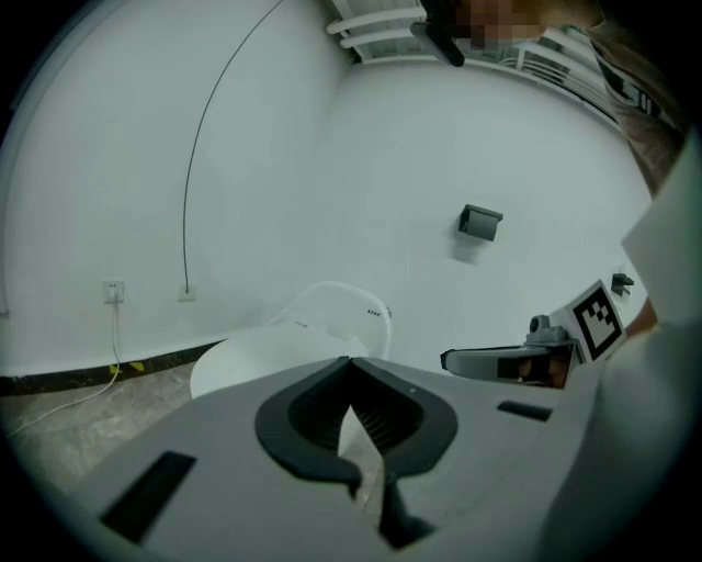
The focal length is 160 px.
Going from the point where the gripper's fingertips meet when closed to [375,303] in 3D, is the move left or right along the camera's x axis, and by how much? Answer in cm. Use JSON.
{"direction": "right", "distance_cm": 7.7}

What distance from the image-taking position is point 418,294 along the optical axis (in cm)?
78.5

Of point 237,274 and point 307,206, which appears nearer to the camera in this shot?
point 237,274

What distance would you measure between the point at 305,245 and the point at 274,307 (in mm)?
505

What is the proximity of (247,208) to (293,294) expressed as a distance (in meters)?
0.601

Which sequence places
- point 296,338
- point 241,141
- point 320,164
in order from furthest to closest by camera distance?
point 320,164 → point 241,141 → point 296,338

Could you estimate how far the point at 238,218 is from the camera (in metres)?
0.764

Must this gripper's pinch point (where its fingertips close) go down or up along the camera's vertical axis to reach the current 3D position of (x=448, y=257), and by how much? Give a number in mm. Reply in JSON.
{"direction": "up", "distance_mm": 157}

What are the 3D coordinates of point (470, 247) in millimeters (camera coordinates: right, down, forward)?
(575, -151, 697)

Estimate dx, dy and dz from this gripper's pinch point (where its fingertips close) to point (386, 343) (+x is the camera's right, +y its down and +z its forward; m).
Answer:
(0.103, 0.150, 0.385)

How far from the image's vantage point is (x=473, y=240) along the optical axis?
27.18 inches

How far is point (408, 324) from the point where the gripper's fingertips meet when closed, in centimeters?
76.2

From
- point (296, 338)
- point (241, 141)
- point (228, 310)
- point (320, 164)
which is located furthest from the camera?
point (320, 164)

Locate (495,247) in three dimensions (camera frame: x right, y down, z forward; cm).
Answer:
(69.7, -15.1, 64.8)

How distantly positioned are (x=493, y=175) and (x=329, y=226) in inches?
38.70

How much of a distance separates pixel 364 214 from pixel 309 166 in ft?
2.054

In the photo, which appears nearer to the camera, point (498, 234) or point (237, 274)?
point (498, 234)

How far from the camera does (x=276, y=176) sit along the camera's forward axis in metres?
0.890

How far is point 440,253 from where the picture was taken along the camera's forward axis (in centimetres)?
75.1

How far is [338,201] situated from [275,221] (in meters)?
0.426

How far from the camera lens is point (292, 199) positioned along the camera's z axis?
3.481ft

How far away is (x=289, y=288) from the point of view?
1.081 metres

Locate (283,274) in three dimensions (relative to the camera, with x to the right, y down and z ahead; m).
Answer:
(-0.472, -0.025, 1.105)

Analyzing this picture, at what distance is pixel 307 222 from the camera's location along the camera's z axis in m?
1.045

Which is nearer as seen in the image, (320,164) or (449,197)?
(449,197)

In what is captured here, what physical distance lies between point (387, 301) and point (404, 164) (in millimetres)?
787

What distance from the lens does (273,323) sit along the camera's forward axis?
557 millimetres
